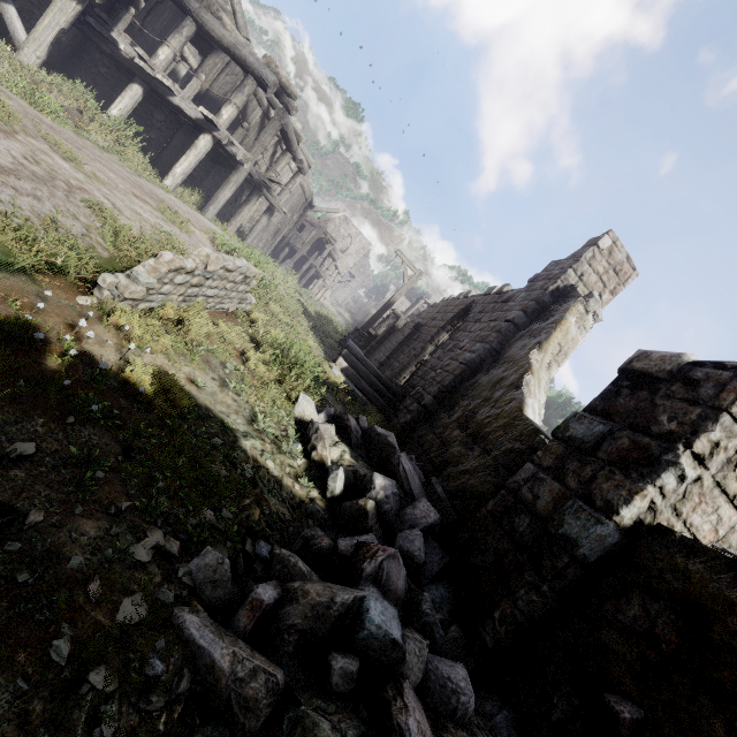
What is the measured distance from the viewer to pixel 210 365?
15.0 ft

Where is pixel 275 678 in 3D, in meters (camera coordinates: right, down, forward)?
(-0.48, 1.59, 1.89)

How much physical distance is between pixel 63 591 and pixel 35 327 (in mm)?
2077

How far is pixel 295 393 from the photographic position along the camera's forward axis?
574cm

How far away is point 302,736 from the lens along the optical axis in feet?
6.13

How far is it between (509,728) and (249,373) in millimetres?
4445

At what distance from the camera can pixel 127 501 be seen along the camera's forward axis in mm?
2354

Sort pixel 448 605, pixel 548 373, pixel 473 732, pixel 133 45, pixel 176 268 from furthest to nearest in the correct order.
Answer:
pixel 133 45 → pixel 548 373 → pixel 176 268 → pixel 448 605 → pixel 473 732

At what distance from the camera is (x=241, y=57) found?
36.3ft

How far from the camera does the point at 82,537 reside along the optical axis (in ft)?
6.57

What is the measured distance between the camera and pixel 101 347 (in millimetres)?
3270

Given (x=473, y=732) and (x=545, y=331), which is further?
(x=545, y=331)

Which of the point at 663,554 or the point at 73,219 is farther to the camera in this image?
the point at 73,219

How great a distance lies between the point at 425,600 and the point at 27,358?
11.7ft

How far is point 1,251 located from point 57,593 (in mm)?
2820

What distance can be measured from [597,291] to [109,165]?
35.3ft

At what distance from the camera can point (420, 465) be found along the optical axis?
21.9 ft

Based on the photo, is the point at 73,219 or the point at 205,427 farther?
the point at 73,219

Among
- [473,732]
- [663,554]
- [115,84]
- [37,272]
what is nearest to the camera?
[473,732]

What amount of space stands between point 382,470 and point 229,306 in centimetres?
394

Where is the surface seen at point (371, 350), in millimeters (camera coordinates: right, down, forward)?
(177, -1097, 22641)

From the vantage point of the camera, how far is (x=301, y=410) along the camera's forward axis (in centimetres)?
530

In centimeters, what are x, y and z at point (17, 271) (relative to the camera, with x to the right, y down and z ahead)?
(-302, -84, 317)
